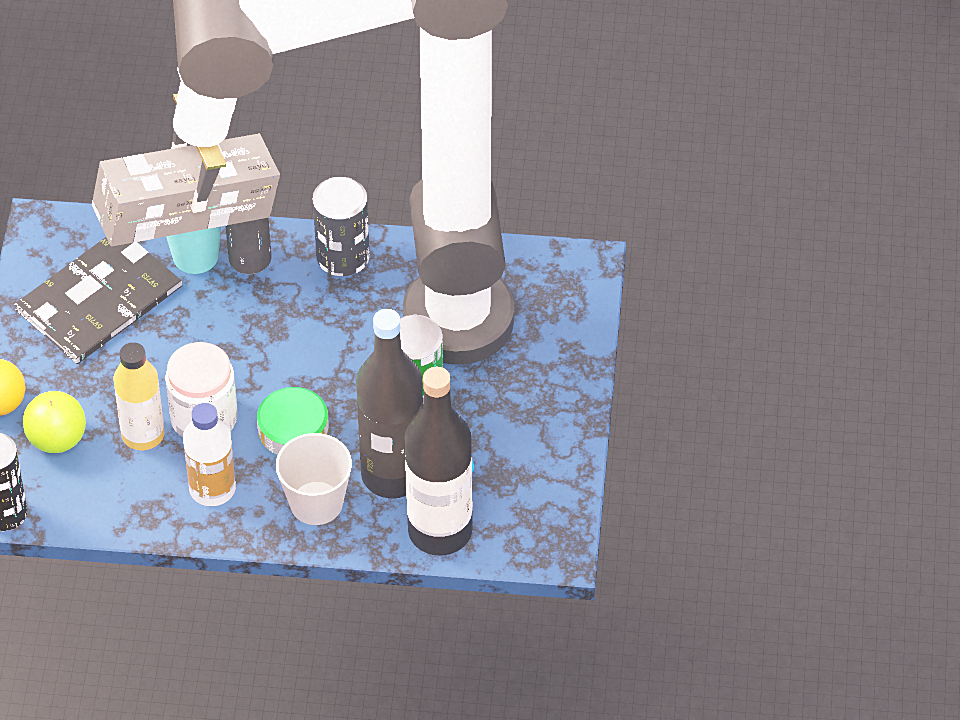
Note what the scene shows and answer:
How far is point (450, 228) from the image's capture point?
4.43 m

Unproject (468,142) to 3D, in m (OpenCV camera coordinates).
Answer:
(-0.013, -0.247, 4.312)

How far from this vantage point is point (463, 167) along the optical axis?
4344 millimetres

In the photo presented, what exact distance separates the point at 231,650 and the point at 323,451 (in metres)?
0.74

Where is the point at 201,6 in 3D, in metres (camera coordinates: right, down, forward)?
(-0.304, -0.386, 4.138)

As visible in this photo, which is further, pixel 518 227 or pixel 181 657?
pixel 518 227

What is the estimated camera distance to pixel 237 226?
15.128 ft

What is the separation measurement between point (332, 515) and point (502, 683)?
716 millimetres

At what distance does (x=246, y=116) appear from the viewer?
5692 mm

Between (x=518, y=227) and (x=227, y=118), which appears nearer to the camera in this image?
(x=227, y=118)

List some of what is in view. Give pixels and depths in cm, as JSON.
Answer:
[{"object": "box", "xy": [171, 186], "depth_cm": 433.4}, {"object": "can", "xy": [341, 226], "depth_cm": 460.2}]

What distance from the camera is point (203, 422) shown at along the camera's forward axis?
4.37 m

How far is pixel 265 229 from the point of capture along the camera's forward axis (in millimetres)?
4635

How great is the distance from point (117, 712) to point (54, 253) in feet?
2.32

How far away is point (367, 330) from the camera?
463.7cm

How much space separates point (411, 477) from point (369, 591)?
2.852 ft

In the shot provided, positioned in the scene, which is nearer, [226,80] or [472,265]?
[226,80]

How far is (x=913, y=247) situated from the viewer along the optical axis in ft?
18.17
